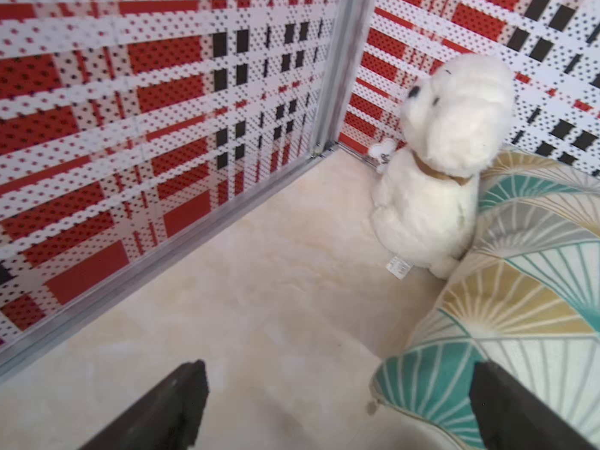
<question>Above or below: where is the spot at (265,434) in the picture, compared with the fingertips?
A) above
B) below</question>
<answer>B)</answer>
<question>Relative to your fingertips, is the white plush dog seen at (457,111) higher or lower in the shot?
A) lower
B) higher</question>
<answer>B)</answer>
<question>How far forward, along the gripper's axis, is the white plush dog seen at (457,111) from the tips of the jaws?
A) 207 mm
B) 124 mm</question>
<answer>A)</answer>
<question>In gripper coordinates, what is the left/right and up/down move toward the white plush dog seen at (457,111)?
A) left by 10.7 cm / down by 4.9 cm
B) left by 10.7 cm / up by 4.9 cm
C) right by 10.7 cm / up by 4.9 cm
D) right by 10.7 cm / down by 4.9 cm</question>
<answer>C)</answer>
